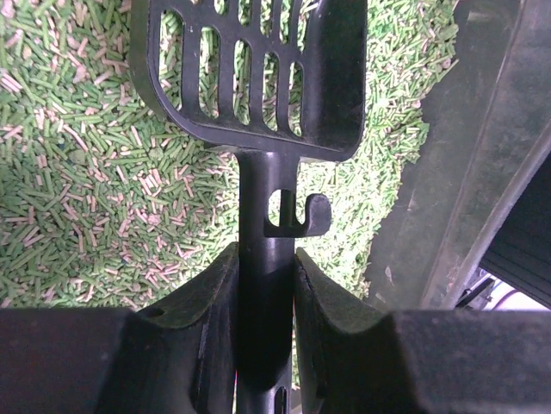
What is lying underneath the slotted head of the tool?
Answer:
Small green and pink pellets
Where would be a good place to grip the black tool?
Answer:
By its handle
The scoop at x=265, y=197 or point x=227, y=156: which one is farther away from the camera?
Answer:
Point x=227, y=156.
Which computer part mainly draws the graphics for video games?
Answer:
The graphics card (GPU)
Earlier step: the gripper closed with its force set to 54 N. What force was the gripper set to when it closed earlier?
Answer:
It was set to 54 N.
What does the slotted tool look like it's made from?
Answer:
It seems to be made of black plastic.
